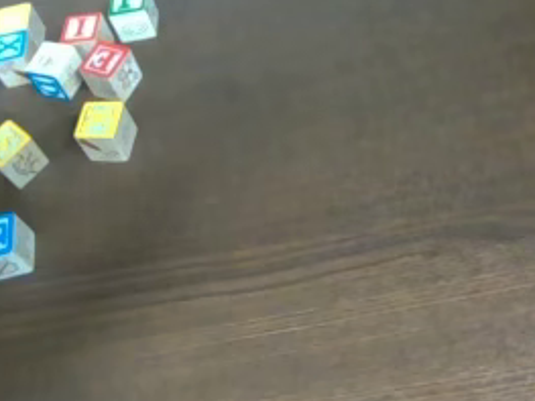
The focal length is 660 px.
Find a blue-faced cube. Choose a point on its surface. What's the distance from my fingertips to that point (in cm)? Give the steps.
Where the fingertips would meet: at (192, 387), depth ≈ 9.5 cm
Blue-faced cube: at (3, 247), depth ≈ 41.5 cm
Forward = object depth - fingertip depth = 41.5 - 9.5 = 32.0 cm
Right of the fingertips ≈ -12.0 cm
Down from the fingertips ≈ 3.0 cm
Total distance = sqrt(forward^2 + right^2 + down^2) = sqrt(32.0^2 + (-12.0)^2 + 3.0^2) = 34.3 cm
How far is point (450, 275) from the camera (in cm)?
36.2
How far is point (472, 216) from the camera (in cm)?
37.8
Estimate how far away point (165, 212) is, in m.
0.434
